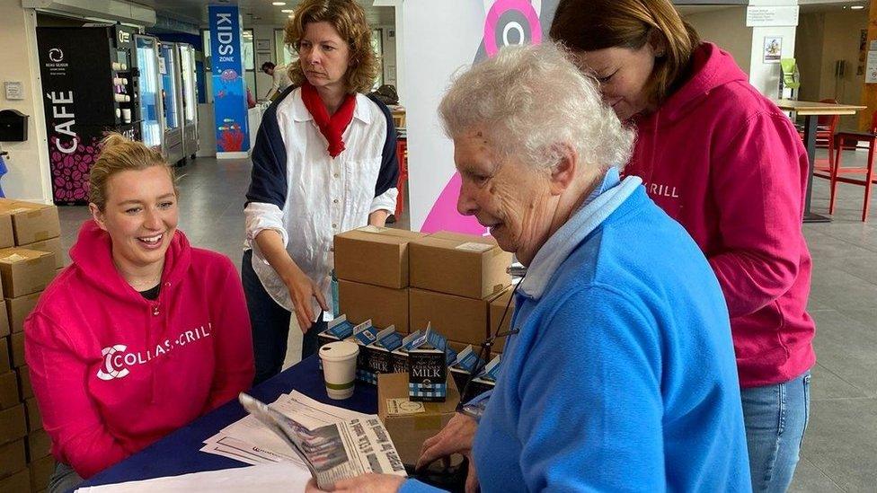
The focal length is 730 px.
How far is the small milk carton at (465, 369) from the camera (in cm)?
175.6
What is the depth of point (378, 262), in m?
1.99
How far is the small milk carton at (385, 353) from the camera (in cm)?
187.8
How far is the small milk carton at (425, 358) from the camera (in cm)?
166.2
